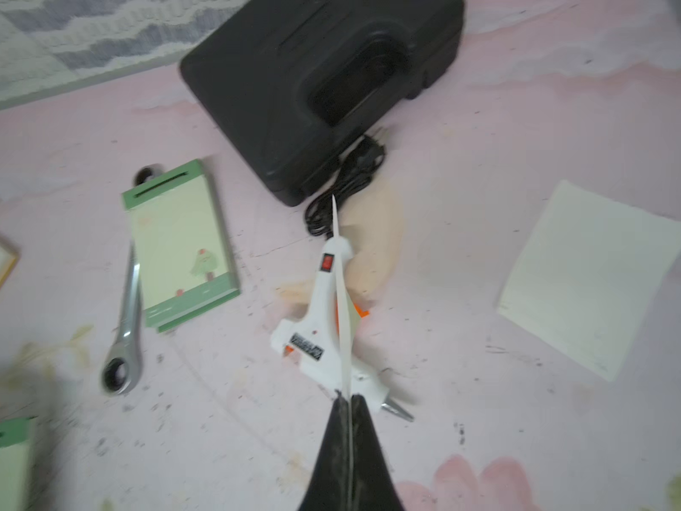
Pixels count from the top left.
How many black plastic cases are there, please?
One
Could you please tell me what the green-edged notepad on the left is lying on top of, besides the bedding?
The metal wrench
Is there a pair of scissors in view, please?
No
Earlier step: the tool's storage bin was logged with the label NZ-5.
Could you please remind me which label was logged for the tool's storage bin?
NZ-5
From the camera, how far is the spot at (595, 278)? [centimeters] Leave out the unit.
21.8
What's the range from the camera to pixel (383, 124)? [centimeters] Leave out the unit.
29.5
